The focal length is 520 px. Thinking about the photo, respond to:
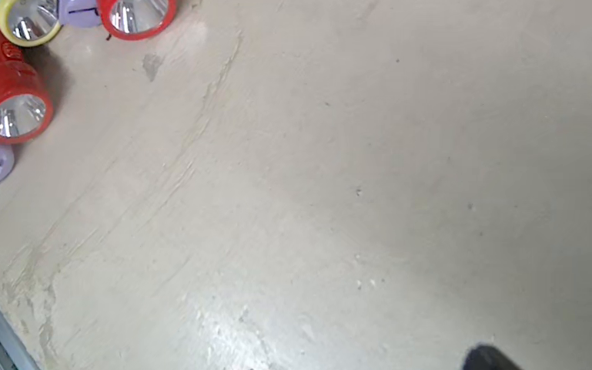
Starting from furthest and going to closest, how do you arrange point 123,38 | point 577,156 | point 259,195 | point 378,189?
point 123,38 > point 259,195 > point 378,189 > point 577,156

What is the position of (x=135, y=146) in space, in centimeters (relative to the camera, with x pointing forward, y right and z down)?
(30.3, -9.8, -2.2)

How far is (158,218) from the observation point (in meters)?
0.29

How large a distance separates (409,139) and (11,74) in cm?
24.7

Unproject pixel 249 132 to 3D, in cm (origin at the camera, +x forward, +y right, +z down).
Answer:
(27.5, -2.6, -2.7)

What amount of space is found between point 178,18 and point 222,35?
0.117 ft

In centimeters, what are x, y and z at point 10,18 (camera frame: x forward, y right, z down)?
(31.4, -19.3, -10.4)

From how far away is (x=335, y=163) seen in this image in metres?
0.26

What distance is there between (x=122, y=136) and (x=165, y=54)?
0.05 metres

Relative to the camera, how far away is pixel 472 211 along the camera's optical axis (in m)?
0.23

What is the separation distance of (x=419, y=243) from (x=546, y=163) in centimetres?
5.7

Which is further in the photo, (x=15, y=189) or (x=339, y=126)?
(x=15, y=189)

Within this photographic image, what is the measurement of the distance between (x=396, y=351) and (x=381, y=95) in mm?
103

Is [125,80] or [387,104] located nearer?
[387,104]

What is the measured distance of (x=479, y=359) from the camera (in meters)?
0.10

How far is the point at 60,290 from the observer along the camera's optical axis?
1.014ft

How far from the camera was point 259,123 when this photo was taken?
27.4cm

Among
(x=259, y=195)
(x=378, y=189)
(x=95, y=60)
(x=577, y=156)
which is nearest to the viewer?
(x=577, y=156)

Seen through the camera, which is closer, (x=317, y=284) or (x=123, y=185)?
(x=317, y=284)

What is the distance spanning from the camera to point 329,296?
25.0 cm

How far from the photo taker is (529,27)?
232 millimetres

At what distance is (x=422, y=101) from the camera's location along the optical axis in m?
0.24

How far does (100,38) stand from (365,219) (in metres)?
0.21
